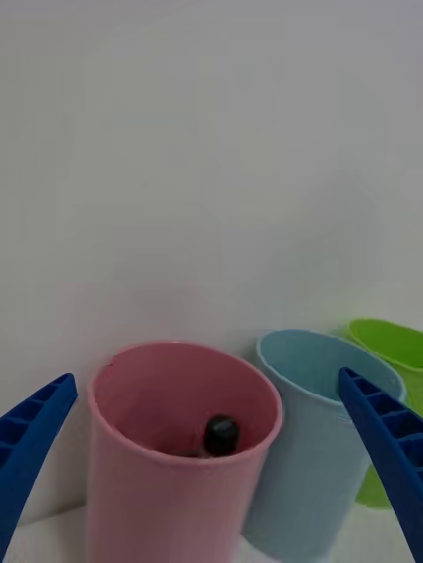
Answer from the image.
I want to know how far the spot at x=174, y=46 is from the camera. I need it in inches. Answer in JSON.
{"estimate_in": 11.6}

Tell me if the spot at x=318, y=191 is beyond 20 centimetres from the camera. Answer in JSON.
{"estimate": true}

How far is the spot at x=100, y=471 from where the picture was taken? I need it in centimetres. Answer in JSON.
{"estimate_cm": 25.9}

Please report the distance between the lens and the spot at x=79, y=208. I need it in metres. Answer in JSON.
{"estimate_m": 0.300}

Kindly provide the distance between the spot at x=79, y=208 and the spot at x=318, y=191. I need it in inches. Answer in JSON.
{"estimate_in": 11.0}

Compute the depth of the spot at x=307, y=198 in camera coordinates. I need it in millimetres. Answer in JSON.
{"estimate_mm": 418}

